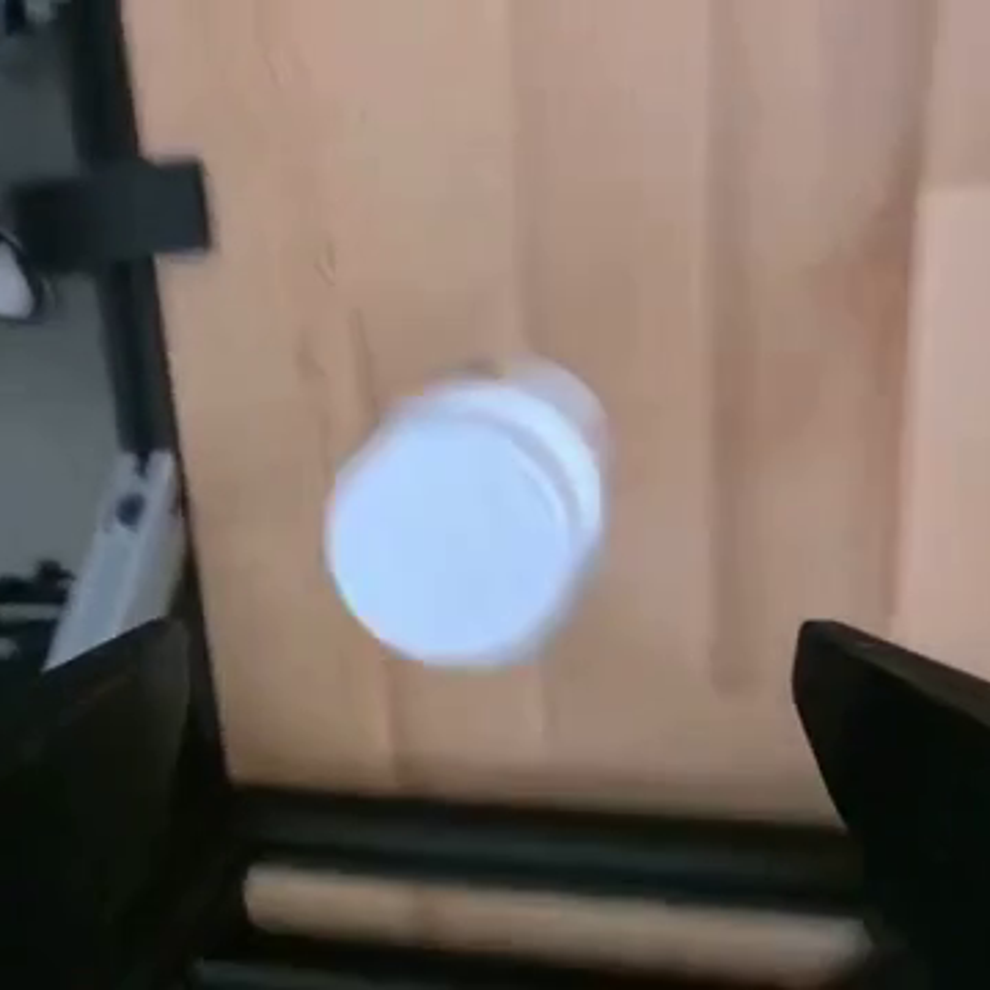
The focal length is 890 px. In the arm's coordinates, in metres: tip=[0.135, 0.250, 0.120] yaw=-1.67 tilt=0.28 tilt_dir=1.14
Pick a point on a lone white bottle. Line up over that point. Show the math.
Lone white bottle: at (466, 518)
Going straight down, the gripper lands at: (545, 550)
Error right in the picture ≈ -0.014 m
Error up in the picture ≈ 0.005 m
Picture right, in the arm's axes = (cos(yaw), sin(yaw)) = (cos(-1.67), sin(-1.67)) = (-0.099, -0.995)
Picture up, in the arm's axes = (-sin(yaw), cos(yaw)) = (0.995, -0.099)
Move = error right × picture right + error up × picture up = -0.014 × (-0.099, -0.995) + 0.005 × (0.995, -0.099) = (0.006, 0.013) m
Target = tip + move = (0.135, 0.250) + (0.006, 0.013) = (0.141, 0.263) m
Length of the move = √(0.006² + 0.013²) = 0.014 m
Lined up before the move (within 0.02 m)? 0.014 < 0.02, so yes
